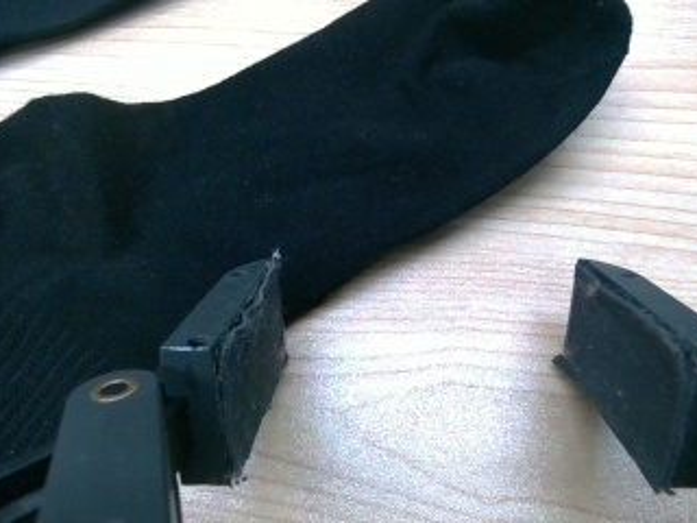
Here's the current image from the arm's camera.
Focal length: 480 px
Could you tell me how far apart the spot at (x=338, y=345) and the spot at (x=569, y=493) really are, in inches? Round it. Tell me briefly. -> From the spot at (x=338, y=345) to the spot at (x=569, y=493) it is 2 inches.
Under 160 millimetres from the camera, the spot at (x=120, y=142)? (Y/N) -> Y
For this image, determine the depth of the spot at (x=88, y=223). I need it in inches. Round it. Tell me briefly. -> The spot at (x=88, y=223) lies at roughly 4 inches from the camera.
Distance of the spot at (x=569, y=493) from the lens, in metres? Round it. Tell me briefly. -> The spot at (x=569, y=493) appears at a camera distance of 0.09 metres.
